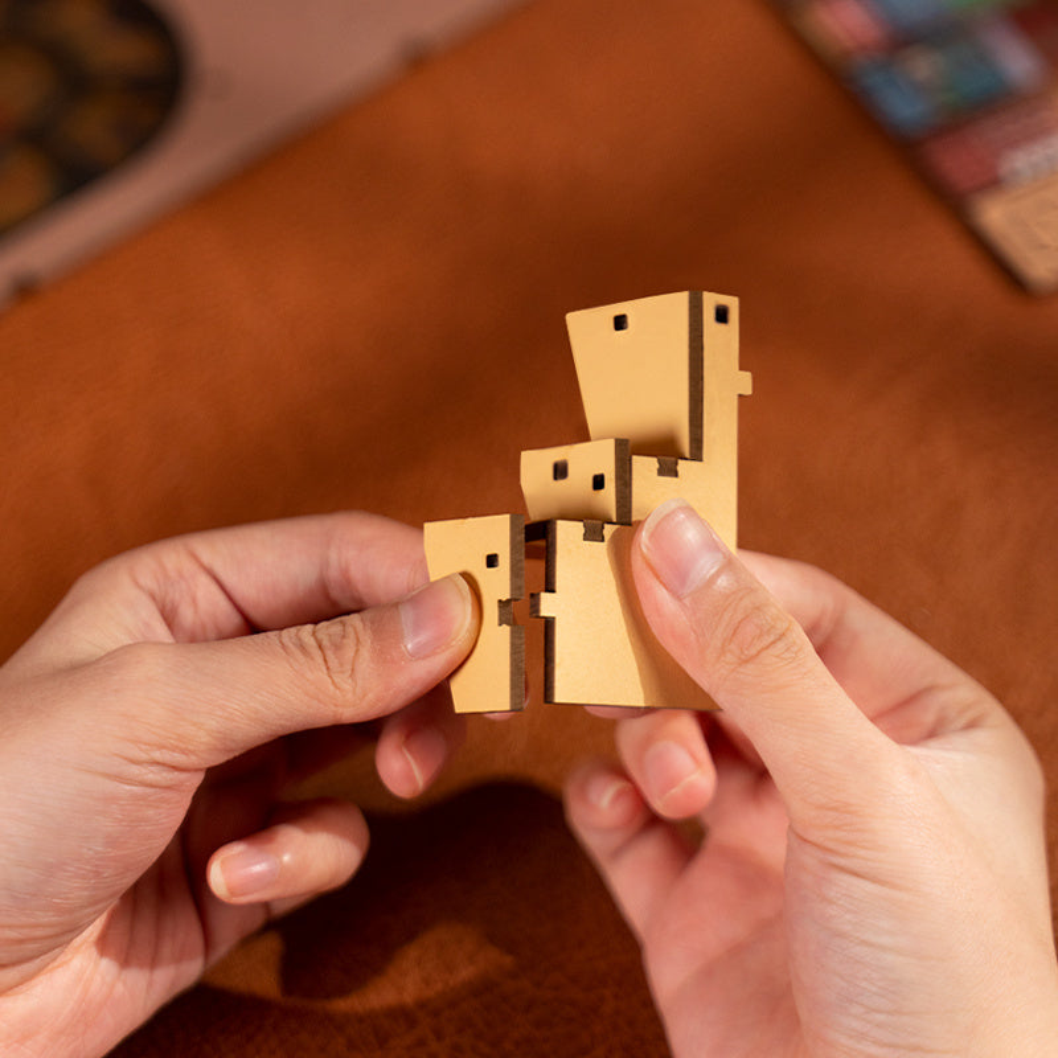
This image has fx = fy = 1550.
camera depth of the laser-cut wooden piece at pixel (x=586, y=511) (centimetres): 28.6
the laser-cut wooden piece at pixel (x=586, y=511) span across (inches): 1.6
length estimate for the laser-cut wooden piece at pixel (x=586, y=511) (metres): 0.080
